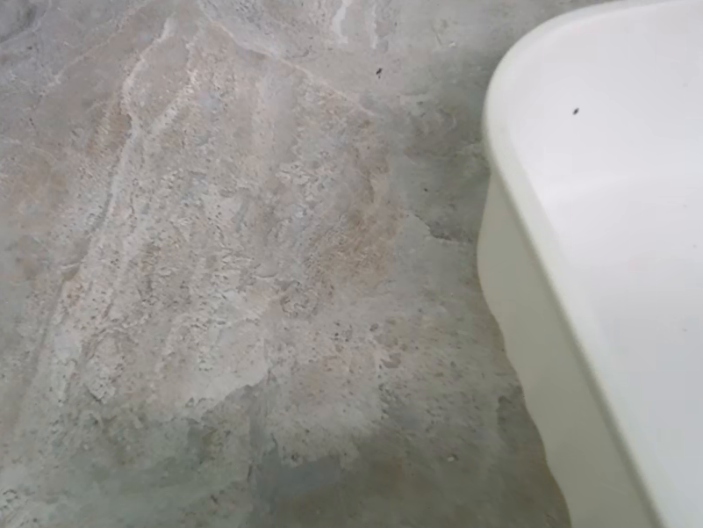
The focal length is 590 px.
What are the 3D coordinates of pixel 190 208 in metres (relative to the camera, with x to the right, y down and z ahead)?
(-0.058, -0.018, 0.207)

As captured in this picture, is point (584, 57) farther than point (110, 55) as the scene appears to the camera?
No

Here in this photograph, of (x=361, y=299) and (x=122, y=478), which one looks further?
(x=361, y=299)

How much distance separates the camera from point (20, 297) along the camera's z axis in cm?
18.6

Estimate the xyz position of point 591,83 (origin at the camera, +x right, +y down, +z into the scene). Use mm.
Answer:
(73, -52, 187)

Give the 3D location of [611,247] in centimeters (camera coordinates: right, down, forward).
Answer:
(8.4, -0.5, 20.0)

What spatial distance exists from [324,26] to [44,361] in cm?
17.6

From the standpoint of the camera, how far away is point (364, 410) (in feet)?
0.556

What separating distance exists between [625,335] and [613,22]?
3.35 inches

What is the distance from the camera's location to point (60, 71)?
24.9 centimetres

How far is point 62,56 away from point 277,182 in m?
0.124

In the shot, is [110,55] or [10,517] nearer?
[10,517]

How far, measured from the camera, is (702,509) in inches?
6.27

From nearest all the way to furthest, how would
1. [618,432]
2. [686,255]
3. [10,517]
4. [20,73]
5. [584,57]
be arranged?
[618,432] < [10,517] < [584,57] < [686,255] < [20,73]

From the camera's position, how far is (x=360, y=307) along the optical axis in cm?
18.7

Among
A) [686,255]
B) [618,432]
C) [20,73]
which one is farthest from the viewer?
[20,73]

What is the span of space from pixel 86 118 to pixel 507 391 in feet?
0.610

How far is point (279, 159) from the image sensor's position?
22.1 cm

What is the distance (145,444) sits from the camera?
0.162 meters

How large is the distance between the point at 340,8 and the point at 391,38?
0.101 feet

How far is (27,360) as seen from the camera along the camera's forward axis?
0.574 ft

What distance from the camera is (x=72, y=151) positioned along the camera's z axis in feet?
0.728
